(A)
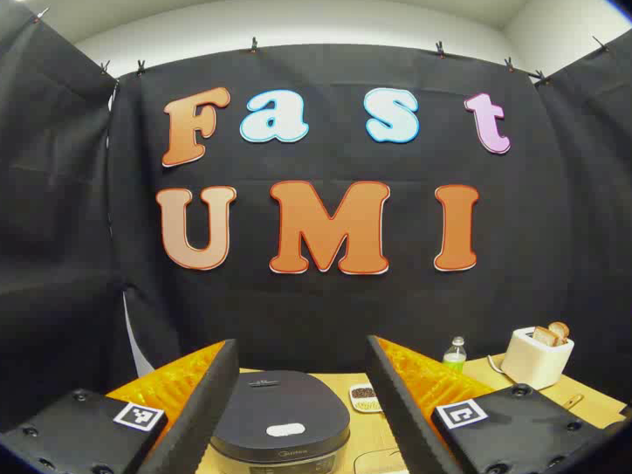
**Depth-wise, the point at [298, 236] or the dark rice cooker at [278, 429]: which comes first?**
The dark rice cooker at [278, 429]

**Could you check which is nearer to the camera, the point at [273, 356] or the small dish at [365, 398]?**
The small dish at [365, 398]

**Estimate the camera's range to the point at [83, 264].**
726 mm

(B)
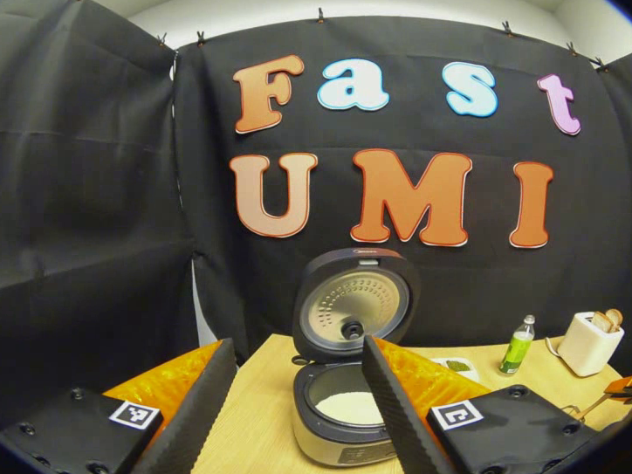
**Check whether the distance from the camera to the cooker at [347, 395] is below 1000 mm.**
Yes

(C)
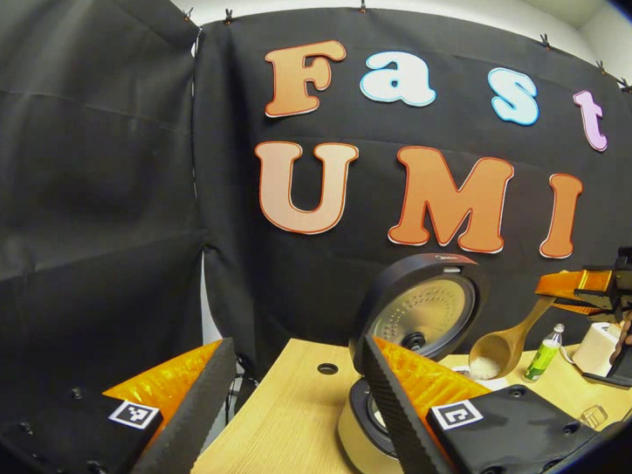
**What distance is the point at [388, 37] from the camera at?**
690 mm

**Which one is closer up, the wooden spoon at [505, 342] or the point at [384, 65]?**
The wooden spoon at [505, 342]

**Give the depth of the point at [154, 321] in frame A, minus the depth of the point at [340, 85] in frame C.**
214 mm

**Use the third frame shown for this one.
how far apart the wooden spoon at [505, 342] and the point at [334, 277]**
630 mm

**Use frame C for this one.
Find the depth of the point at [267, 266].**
991 mm

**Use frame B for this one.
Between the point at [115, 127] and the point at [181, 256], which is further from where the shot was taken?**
The point at [181, 256]

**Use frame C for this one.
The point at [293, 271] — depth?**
944 mm

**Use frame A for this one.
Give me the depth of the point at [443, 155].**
842 mm

